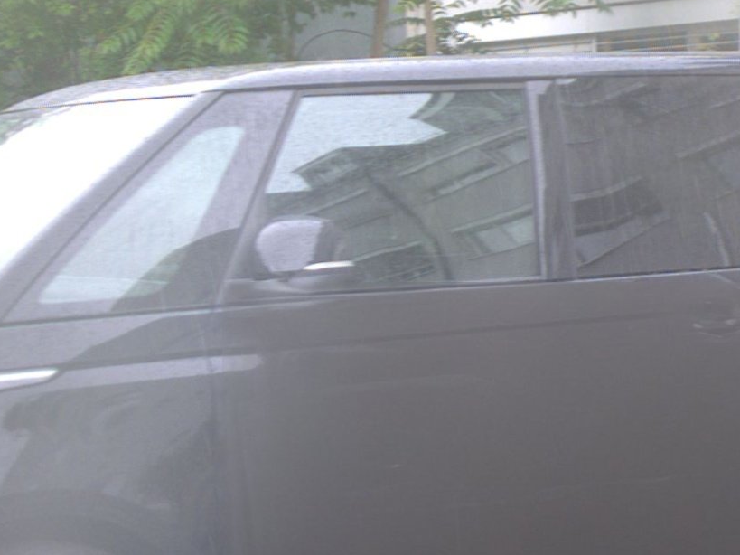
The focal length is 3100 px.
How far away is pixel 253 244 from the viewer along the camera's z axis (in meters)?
7.46

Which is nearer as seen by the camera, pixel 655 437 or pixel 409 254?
pixel 655 437

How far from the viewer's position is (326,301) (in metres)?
7.36

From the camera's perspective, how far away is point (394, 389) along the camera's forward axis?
7494 mm

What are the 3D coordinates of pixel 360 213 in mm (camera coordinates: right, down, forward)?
(-23, -154, 7499)

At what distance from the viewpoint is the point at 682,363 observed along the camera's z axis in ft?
25.6

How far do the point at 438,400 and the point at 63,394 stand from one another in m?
0.94

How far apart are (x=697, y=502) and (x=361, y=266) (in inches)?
43.3

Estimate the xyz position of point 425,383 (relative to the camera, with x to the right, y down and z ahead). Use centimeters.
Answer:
(13, 26, 752)

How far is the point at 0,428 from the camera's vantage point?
23.1 ft

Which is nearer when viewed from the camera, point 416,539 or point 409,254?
point 416,539

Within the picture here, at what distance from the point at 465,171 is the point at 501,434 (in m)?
0.65

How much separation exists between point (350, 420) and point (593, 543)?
0.70 metres

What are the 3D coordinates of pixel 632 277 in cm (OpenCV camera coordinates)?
(66, 0, 778)

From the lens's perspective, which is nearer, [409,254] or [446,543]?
[446,543]

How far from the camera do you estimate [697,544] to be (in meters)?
7.83

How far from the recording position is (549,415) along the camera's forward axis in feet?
25.1

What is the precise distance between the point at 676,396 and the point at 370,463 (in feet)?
2.82

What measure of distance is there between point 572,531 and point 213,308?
3.41ft

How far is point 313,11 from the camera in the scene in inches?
852

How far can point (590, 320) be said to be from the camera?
7.73m
